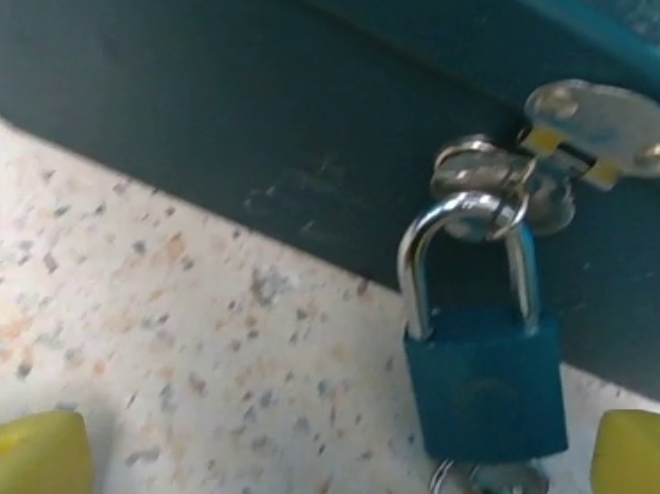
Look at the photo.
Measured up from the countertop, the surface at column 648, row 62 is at 2.9 inches.
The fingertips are 1.0 inches off the countertop.
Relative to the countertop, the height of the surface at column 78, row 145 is 0.0 inches.
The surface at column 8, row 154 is 0.0 inches above the countertop.
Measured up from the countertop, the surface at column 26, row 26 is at 1.1 inches.
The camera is 4.5 inches above the countertop.
